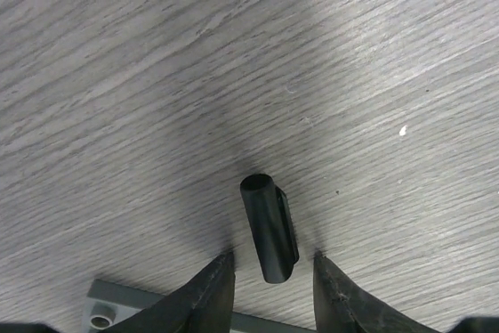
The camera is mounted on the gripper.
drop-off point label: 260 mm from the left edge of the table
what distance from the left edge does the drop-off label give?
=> 260 mm
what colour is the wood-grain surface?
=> grey
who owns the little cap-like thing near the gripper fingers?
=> i can't tell who owns it from a photo.
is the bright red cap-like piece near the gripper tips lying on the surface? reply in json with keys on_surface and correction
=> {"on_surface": true, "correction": "the cap-like piece is black, not red"}
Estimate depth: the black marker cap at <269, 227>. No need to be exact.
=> 13 cm
